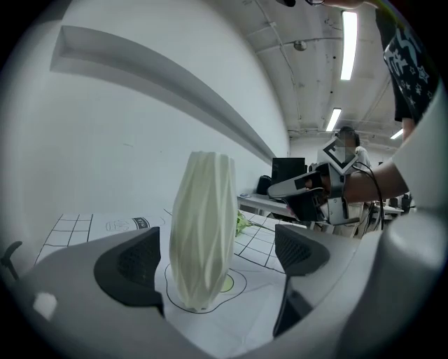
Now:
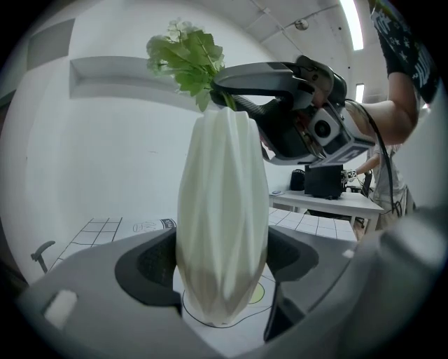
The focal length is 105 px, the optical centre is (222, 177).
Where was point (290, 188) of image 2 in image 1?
[257, 192]
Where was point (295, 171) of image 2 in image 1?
[263, 177]
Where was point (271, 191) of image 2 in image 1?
[239, 194]
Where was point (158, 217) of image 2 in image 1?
[130, 216]
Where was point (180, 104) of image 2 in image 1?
[163, 99]
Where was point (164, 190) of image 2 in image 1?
[136, 187]
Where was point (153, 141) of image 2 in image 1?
[129, 134]
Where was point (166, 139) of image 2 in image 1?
[143, 133]
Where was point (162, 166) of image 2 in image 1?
[135, 161]
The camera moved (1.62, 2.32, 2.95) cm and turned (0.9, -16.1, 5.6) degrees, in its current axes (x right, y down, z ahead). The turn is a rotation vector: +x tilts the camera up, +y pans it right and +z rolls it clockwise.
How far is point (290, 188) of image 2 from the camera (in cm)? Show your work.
Same point in image 1: (257, 192)
Lens distortion: too large to triangulate
Depth ~ 141.7 cm
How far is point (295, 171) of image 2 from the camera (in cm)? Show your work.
Same point in image 1: (263, 177)
Lens distortion: too large to triangulate
Depth ~ 140.4 cm
